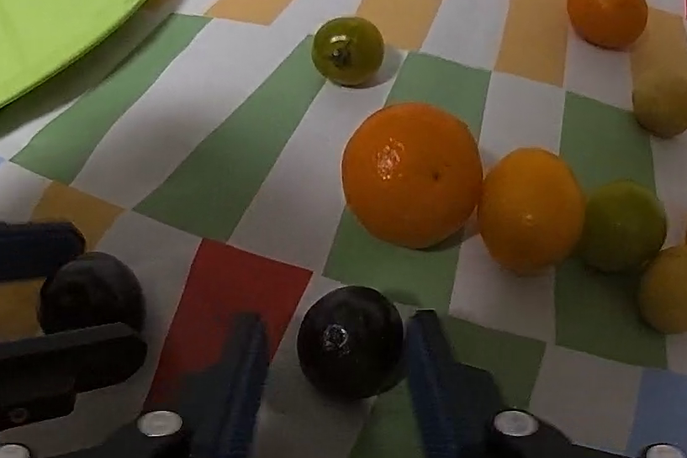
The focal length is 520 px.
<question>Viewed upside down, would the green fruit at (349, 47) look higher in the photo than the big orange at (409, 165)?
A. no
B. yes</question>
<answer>A</answer>
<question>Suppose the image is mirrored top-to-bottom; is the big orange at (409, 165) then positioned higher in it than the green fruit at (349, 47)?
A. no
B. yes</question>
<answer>B</answer>
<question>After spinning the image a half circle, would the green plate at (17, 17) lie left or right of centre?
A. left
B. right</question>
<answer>B</answer>
